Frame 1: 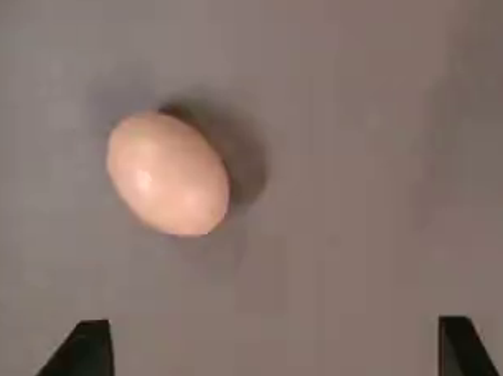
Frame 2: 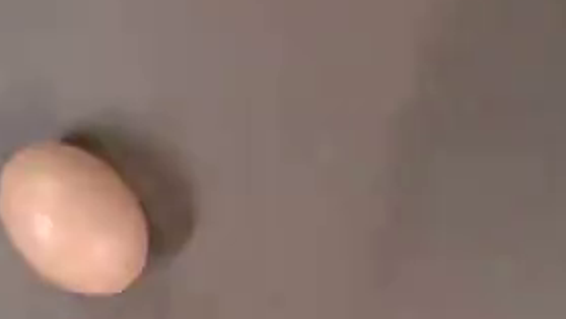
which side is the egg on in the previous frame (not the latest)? left
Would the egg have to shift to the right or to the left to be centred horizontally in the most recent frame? right
